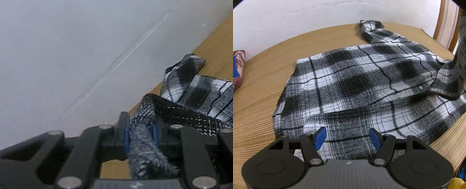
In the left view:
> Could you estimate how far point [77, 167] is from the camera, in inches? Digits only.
2.8
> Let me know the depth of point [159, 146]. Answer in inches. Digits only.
3.9
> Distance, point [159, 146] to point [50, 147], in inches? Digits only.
1.9
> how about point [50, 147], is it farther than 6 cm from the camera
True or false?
true
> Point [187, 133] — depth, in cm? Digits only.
9.6
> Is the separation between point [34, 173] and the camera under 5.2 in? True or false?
true
